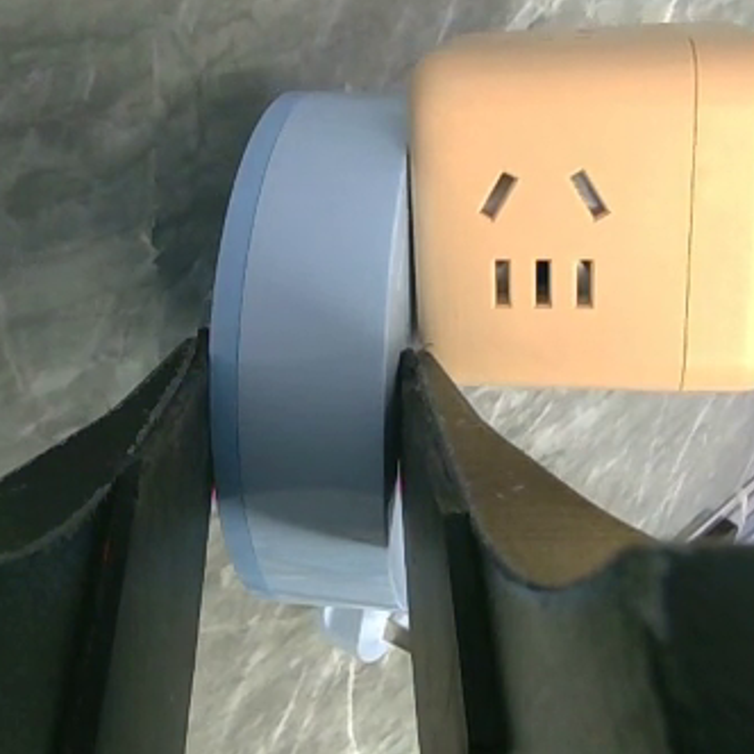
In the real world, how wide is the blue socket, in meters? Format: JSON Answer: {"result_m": 0.028}
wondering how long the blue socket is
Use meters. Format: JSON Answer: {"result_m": 0.086}
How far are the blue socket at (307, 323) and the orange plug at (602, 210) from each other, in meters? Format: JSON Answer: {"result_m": 0.047}
